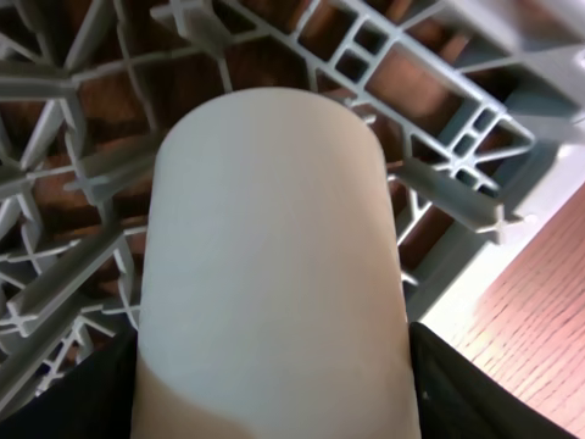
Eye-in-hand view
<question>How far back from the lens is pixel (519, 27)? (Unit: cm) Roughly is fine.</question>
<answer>around 12 cm</answer>
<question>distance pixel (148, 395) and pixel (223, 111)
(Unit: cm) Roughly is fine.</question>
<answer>around 7 cm</answer>
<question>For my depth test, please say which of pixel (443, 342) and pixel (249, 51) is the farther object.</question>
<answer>pixel (249, 51)</answer>
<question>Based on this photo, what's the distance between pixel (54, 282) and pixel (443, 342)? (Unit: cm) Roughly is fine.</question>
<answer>around 13 cm</answer>
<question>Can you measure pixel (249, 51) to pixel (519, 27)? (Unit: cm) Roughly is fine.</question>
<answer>around 11 cm</answer>
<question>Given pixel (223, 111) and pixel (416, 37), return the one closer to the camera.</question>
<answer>pixel (223, 111)</answer>
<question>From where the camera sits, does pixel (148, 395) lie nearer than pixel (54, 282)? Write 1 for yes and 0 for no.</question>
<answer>1</answer>
